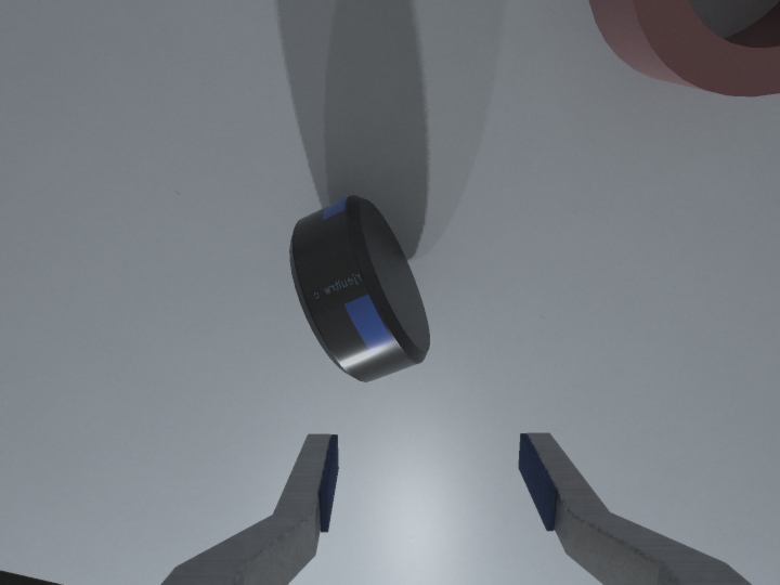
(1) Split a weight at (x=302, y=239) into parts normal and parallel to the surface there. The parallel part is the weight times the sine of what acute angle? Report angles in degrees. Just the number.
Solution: 67
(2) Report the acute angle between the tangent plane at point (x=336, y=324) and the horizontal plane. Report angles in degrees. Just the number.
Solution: 11
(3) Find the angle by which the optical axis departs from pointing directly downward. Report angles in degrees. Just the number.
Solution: 28
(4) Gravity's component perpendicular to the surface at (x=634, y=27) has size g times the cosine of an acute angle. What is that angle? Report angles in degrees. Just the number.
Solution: 90
